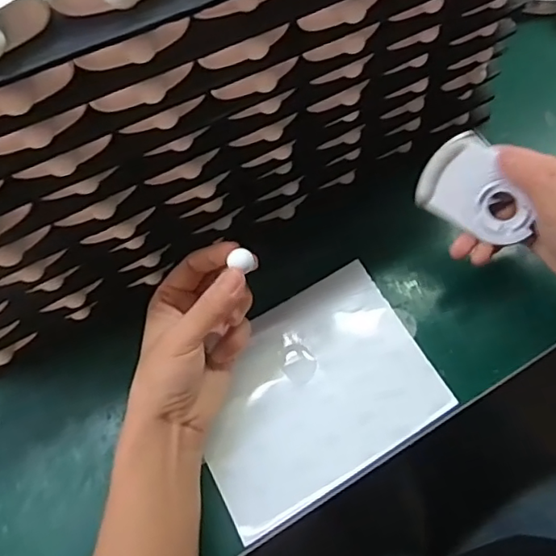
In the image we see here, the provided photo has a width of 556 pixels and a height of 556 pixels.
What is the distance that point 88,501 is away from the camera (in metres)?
0.41

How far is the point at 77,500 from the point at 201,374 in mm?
132

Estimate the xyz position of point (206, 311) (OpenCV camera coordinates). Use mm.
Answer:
(-43, 20, 353)

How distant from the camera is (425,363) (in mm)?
410

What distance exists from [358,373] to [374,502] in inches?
8.48

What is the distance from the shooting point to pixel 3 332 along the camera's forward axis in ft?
1.40

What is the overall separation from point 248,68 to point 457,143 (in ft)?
0.52

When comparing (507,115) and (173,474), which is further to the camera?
(507,115)

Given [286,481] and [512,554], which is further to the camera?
[512,554]

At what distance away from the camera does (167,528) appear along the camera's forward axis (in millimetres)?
353

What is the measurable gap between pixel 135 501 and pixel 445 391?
217 mm

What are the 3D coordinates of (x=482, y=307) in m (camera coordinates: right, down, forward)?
(0.173, 0.025, 0.449)

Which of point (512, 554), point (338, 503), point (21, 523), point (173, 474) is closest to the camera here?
point (173, 474)

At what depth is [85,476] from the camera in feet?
1.36

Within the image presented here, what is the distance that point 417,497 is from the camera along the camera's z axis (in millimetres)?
564

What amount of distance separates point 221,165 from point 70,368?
0.20m

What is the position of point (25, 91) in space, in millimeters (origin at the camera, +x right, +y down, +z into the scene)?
(-115, -87, 261)

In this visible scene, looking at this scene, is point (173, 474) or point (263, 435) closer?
point (173, 474)

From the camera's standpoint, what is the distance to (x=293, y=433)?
0.41m

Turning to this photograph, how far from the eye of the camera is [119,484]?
35.4cm

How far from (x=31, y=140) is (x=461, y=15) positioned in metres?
0.29

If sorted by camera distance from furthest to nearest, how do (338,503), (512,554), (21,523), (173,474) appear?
(338,503), (512,554), (21,523), (173,474)

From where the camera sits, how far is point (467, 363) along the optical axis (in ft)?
1.35
